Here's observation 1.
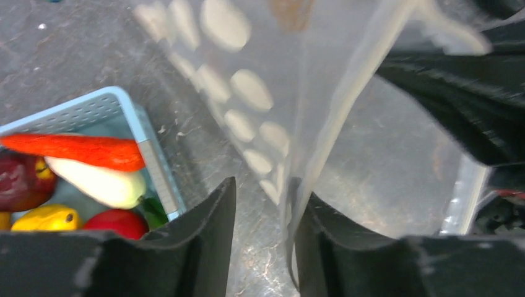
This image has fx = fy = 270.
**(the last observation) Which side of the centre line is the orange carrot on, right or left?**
left

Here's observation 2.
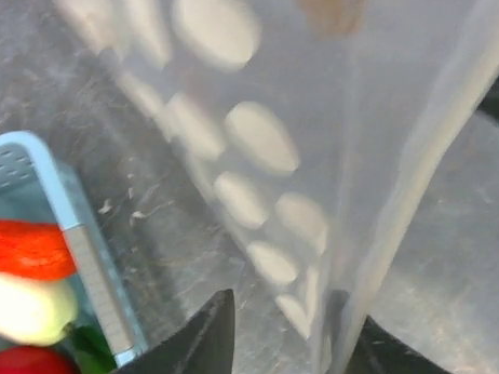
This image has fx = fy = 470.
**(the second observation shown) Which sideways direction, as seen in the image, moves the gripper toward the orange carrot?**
left

